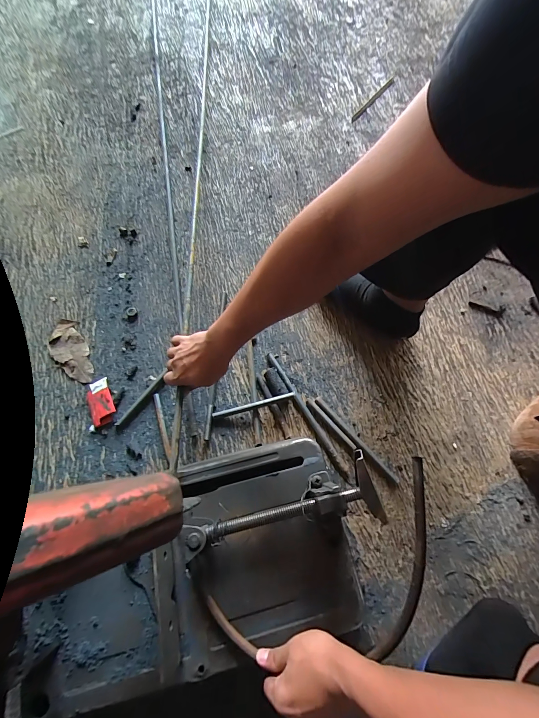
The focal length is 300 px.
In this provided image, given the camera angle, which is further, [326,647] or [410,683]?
[326,647]

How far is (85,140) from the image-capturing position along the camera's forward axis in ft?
2.557

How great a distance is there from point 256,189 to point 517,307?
641 millimetres

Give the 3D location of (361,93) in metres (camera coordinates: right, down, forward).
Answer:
(0.257, -0.746, 0.841)

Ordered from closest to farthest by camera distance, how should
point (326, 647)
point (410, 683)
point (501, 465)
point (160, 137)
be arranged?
point (410, 683) → point (326, 647) → point (501, 465) → point (160, 137)

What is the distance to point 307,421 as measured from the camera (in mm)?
548

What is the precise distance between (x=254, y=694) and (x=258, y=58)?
145.8 centimetres

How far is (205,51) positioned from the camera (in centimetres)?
88.8

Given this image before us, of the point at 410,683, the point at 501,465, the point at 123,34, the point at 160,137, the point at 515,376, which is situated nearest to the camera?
the point at 410,683

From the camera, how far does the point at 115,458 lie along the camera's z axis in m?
0.524

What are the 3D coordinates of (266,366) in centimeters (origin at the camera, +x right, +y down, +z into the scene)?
(-0.6, 1.4, 58.2)

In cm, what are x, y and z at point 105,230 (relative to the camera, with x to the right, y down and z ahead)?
(-37.5, -29.5, 68.6)

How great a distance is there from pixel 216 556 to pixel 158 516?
1.176ft

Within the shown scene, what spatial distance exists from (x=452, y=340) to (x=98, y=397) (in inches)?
27.38

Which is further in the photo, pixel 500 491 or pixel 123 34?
pixel 123 34

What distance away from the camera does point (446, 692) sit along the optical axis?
235 millimetres

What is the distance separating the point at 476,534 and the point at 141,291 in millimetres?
759

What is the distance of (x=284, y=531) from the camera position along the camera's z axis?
431 mm

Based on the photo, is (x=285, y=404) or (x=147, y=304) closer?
(x=285, y=404)

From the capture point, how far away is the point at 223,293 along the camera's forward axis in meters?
0.623

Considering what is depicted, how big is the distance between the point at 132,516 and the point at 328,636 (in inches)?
13.88

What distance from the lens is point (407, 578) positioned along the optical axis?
0.468 metres

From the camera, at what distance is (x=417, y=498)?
0.345 m
